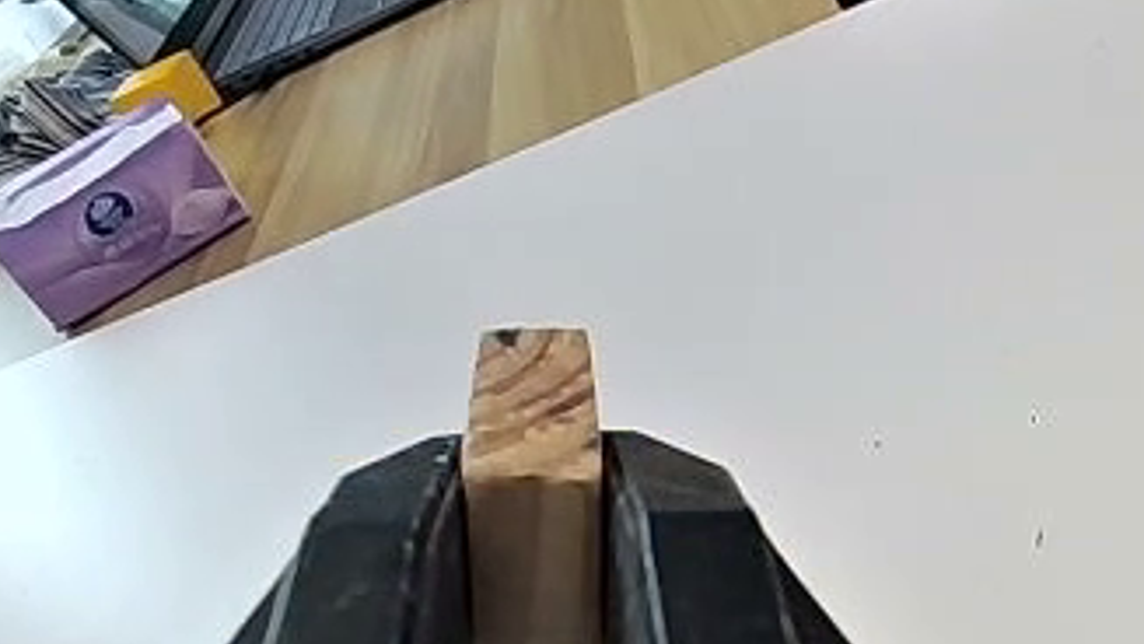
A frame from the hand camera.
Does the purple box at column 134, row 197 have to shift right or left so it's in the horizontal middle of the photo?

Right

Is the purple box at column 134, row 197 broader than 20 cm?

No

